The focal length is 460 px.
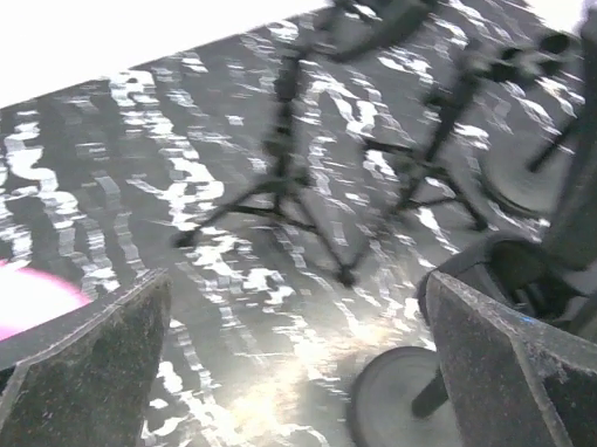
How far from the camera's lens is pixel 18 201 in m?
0.46

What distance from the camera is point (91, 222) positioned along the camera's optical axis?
0.46 metres

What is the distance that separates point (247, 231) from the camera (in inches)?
18.36

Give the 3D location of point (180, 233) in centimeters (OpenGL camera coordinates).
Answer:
(-11.7, -1.0, -45.8)

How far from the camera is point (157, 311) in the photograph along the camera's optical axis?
13.7cm

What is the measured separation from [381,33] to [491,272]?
4.46 inches

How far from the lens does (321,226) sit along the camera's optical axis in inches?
18.72

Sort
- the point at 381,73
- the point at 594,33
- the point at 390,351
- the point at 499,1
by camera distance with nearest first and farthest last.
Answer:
the point at 594,33 < the point at 390,351 < the point at 381,73 < the point at 499,1

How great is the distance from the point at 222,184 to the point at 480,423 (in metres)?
0.41

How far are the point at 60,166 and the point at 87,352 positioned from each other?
0.45 m

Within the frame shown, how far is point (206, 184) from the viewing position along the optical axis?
489mm

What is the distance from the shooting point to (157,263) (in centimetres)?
44.1

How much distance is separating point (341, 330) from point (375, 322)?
3.4cm

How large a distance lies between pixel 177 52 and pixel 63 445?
1.862ft

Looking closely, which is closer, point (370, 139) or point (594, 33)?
point (594, 33)

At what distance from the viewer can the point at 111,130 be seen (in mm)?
512

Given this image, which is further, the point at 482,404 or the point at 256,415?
the point at 256,415

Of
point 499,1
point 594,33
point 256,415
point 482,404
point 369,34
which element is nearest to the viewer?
point 482,404

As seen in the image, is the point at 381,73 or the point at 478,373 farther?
the point at 381,73

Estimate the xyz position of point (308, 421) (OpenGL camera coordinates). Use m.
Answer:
(0.009, -0.168, -0.385)

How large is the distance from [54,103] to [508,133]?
0.54 metres

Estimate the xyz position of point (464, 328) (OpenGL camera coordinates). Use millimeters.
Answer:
(42, -27, -115)

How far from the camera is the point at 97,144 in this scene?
50.2 centimetres
